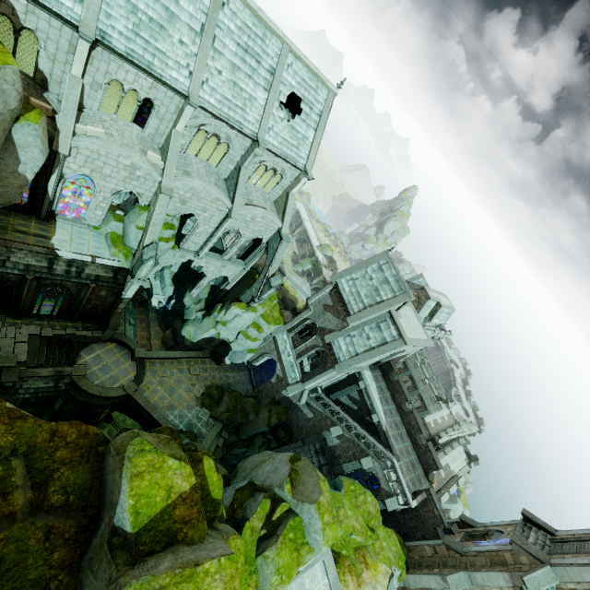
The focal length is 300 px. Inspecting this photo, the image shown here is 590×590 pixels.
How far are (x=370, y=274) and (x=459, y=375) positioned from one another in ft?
206

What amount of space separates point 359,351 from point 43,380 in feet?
86.4

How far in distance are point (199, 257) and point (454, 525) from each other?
3233 cm

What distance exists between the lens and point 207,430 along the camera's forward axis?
97.6 ft

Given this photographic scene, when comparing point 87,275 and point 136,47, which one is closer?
point 136,47

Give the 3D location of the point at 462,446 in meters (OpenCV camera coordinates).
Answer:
(25.91, 23.49, 45.69)

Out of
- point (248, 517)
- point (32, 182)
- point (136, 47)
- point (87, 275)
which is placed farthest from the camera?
point (87, 275)

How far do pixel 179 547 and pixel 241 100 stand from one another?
86.0 feet

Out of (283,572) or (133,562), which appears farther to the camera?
(283,572)

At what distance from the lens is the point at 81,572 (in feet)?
27.8

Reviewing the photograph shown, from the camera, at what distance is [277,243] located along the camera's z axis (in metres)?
29.3

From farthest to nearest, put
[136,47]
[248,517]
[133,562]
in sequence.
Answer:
[136,47] → [248,517] → [133,562]

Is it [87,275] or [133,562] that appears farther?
[87,275]

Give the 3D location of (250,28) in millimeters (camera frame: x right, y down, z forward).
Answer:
(-3214, -19182, 21203)

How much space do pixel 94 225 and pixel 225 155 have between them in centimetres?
1171

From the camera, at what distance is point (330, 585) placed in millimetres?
16672

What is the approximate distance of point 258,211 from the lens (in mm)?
26547

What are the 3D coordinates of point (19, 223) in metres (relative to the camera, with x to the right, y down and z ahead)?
(-18.19, -4.72, 19.50)

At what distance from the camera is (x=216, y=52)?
20.3m

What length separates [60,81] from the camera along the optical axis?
17500 mm

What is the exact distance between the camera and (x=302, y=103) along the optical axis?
2589cm

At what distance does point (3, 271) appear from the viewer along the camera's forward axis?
1895cm

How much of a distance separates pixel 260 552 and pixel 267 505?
2009 mm
